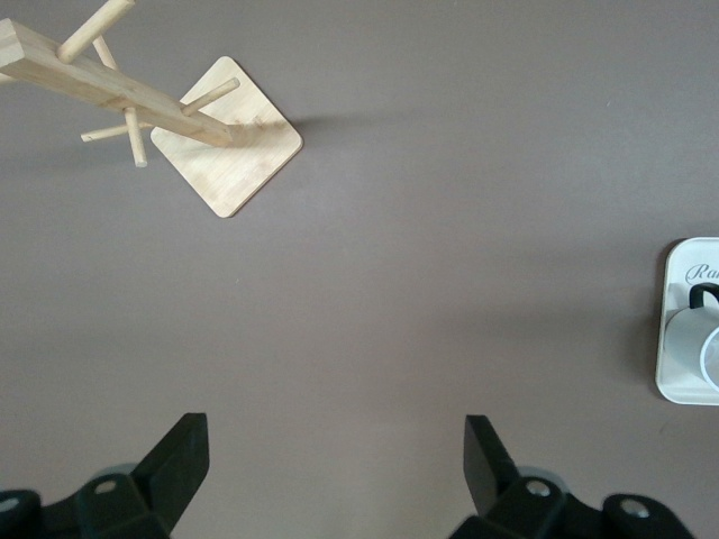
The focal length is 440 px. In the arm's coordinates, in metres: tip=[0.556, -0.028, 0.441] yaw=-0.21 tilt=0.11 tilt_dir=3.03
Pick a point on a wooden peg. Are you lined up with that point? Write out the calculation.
Wooden peg: at (85, 33)
Spot straight below the gripper: (392, 286)
Error right in the image ~ -0.183 m
Error up in the image ~ 0.210 m
Image right, in the arm's axes = (cos(yaw), sin(yaw)) = (cos(-0.21), sin(-0.21)) = (0.978, -0.208)
Image up, in the arm's axes = (-sin(yaw), cos(yaw)) = (0.208, 0.978)
Move = error right * image right + error up * image up = -0.183 * (0.978, -0.208) + 0.210 * (0.208, 0.978) = (-0.135, 0.243) m
Goal = tip + move = (0.556, -0.028) + (-0.135, 0.243) = (0.421, 0.215) m
Distance to move = sqrt((-0.135)**2 + 0.243**2) = 0.278 m
Lined up (within 0.02 m)? 0.278 >= 0.02, so no
